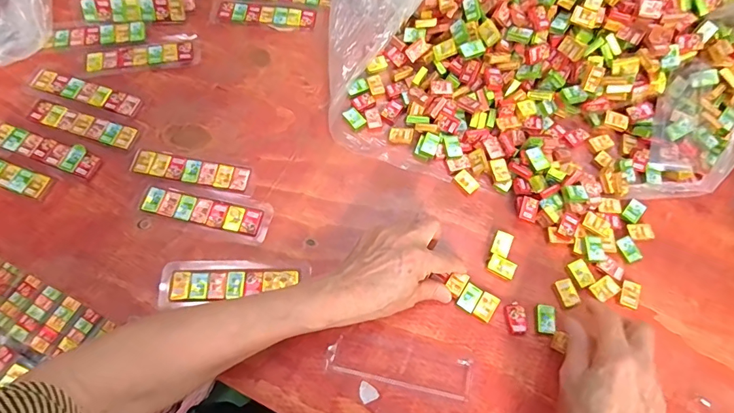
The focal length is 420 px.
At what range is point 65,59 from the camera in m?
0.48

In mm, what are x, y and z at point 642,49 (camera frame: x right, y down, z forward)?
(292, -167, 444)

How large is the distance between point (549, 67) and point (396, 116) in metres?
0.18

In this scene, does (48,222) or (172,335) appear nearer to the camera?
(172,335)

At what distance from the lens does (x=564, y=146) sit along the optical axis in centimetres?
46.4

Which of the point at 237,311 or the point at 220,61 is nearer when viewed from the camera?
the point at 237,311

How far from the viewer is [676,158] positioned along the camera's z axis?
0.45 meters

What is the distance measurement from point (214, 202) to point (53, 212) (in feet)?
0.53

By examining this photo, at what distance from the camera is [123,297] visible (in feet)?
1.31

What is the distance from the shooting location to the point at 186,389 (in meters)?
0.31

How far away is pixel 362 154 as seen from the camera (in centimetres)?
46.1

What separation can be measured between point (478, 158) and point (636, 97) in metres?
0.19

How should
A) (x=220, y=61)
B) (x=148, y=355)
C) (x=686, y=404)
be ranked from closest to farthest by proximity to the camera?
(x=148, y=355), (x=686, y=404), (x=220, y=61)

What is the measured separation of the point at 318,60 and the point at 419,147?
16.9 centimetres

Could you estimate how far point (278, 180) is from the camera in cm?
44.4

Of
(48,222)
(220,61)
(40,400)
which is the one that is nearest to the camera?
(40,400)

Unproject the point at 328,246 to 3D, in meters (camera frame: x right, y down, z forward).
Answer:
(-0.039, 0.040, 0.419)

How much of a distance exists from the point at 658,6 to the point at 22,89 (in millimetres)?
695

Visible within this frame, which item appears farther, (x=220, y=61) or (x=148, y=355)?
(x=220, y=61)

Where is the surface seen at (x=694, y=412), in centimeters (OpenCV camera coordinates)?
(29.3, 18.5, 37.4)

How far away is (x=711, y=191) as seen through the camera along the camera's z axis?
1.464ft

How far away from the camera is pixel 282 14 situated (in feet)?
1.72

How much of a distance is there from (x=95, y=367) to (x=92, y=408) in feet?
0.09
